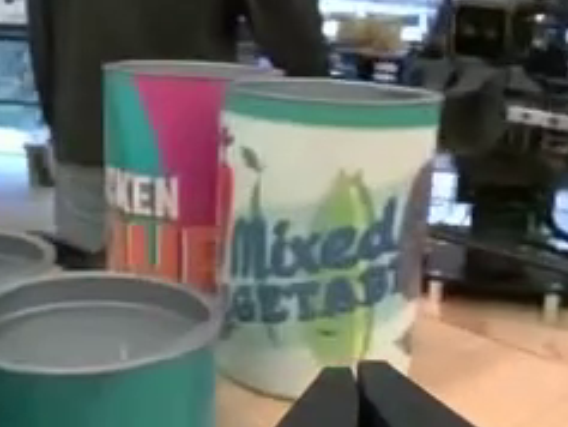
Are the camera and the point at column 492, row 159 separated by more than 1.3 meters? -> No
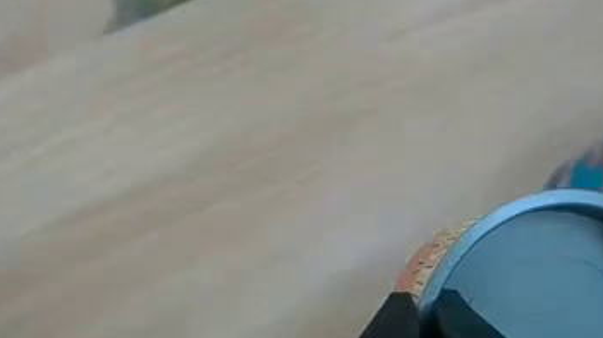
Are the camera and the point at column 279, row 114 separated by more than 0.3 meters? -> No
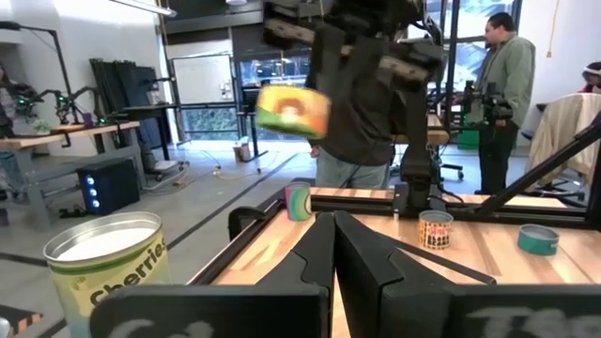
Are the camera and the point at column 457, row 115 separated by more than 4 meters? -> No
